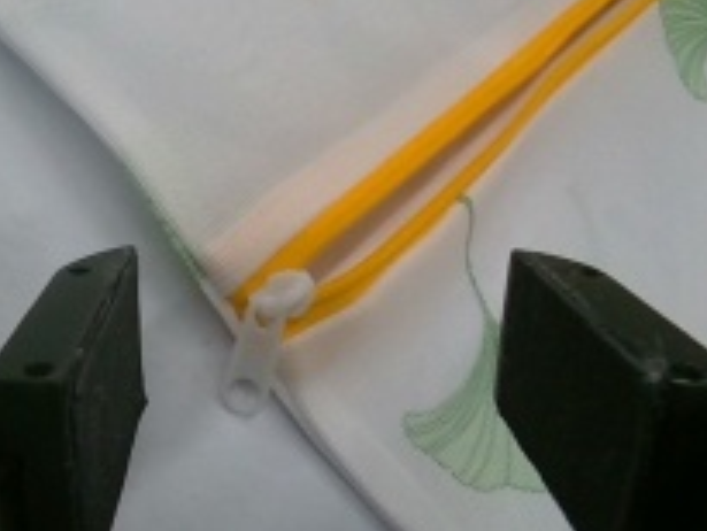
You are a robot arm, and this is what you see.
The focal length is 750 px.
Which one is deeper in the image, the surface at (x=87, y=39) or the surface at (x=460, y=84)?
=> The surface at (x=460, y=84)
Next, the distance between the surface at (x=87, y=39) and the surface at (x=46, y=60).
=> 1.1 centimeters
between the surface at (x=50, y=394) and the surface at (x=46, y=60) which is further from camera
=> The surface at (x=46, y=60)
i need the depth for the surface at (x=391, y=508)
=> 13.0 centimeters
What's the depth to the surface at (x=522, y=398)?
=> 10.0 centimeters
